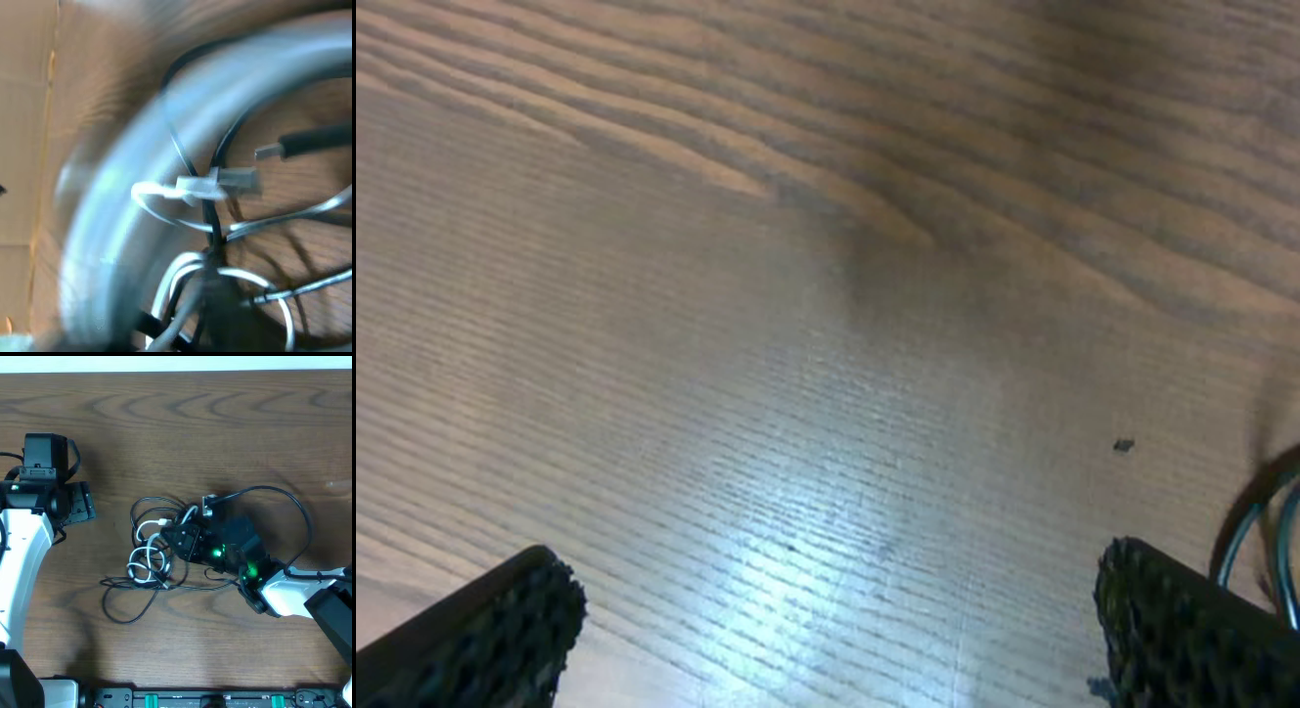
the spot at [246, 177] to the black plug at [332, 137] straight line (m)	0.050
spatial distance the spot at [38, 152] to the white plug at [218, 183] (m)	0.629
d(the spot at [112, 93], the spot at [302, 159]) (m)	0.268
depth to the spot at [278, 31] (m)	0.166
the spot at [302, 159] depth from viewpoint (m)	0.149
